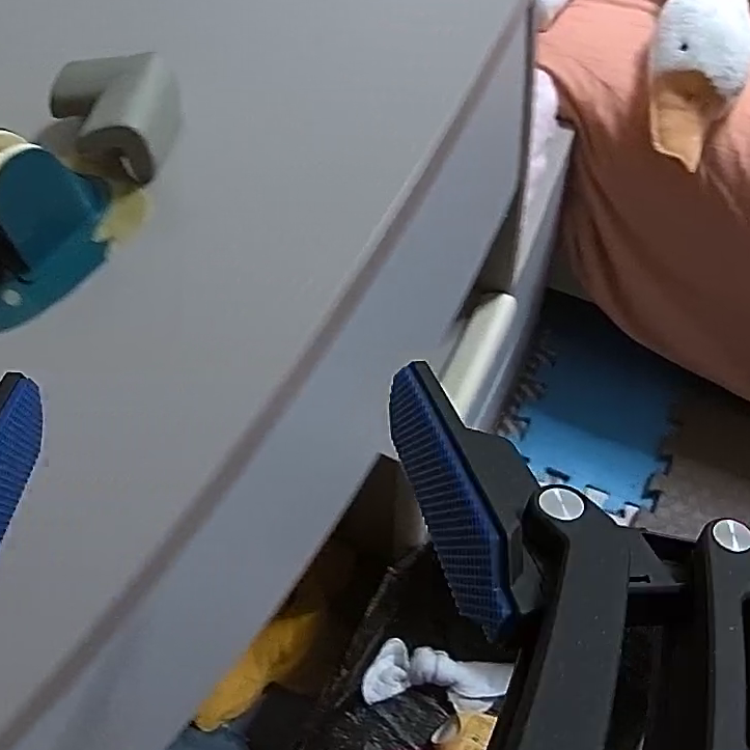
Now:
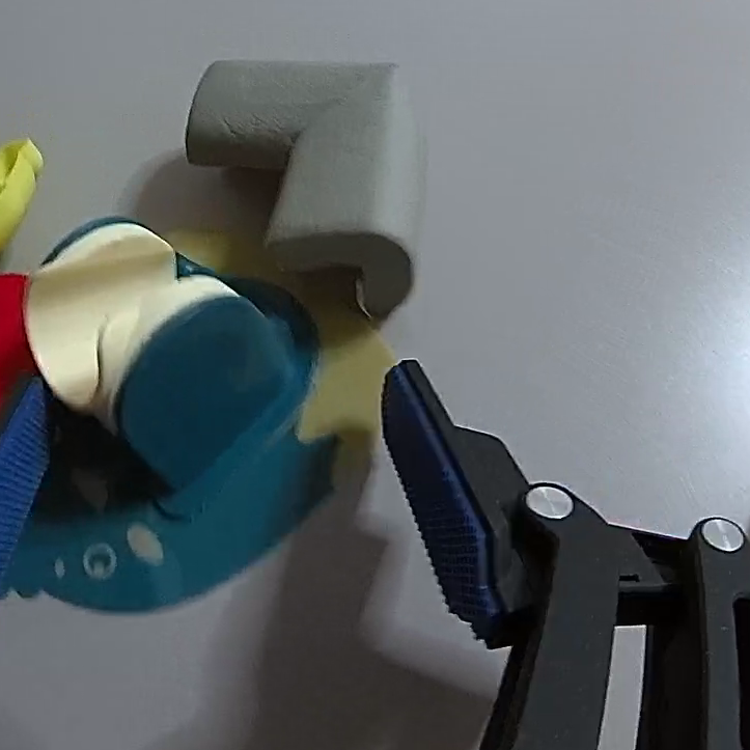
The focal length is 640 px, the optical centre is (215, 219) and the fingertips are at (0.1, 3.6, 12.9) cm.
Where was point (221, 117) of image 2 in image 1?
[67, 88]
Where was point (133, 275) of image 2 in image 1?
[1, 144]
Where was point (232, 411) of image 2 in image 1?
[56, 223]
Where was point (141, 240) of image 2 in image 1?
[12, 136]
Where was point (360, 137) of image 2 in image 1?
[129, 83]
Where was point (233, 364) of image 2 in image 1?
[48, 187]
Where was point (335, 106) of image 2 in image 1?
[123, 73]
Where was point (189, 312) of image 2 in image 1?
[24, 152]
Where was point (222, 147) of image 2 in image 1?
[67, 103]
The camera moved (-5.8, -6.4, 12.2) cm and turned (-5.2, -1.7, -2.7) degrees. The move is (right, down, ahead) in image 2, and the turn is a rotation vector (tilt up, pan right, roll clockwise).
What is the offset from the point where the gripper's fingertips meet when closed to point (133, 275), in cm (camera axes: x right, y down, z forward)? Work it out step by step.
Same point in image 1: (1, 144)
Lens distortion: small
With the camera's turn undone = (1, 144) rotated by (5.2, 1.7, 2.7) degrees = (24, 76)
Disparity in y = 76 - 275 = -199 px
Pixels from centre = 76 - 219 = -143 px
Depth = (focal length * move down - pixels from centre * move ahead) / disparity = (640 * (-6.4) - (-143) * 12.2) / (-199) = (-4096 - (-1744.6)) / (-199) = -2351.4 / (-199) = 11.8 cm
Right of the camera = (x - centre x) * depth / focal length = (133 - 215) * 11.8 / 640 = -1.5 cm
Down from the camera = (y - centre y) * depth / focal length = (275 - 219) * 11.8 / 640 = 1.0 cm
From the fingertips = (right, down, depth) - fingertips = (-1.5, 1.0, 11.8) - (0.1, 3.6, 12.9) = (-1.6, -2.6, -1.1) cm
If I closed now, would that point be between the fingertips? no
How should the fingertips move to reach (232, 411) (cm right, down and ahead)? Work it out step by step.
Same point in image 1: (56, 223)
Lens distortion: small
With the camera's turn undone = (56, 223) rotated by (5.2, 1.7, 2.7) degrees = (77, 158)
Disparity in y = 158 - 411 = -253 px
Pixels from centre = 158 - 219 = -61 px
Depth = (focal length * move down - pixels from centre * move ahead) / disparity = (640 * (-6.4) - (-61) * 12.2) / (-253) = (-4096 - (-744.2)) / (-253) = -3351.8 / (-253) = 13.2 cm
Right of the camera = (x - centre x) * depth / focal length = (232 - 215) * 13.2 / 640 = 0.4 cm
Down from the camera = (y - centre y) * depth / focal length = (411 - 219) * 13.2 / 640 = 4.0 cm
From the fingertips = (right, down, depth) - fingertips = (0.4, 4.0, 13.2) - (0.1, 3.6, 12.9) = (0.3, 0.4, 0.3) cm
If I closed now, would that point be between the fingertips? yes
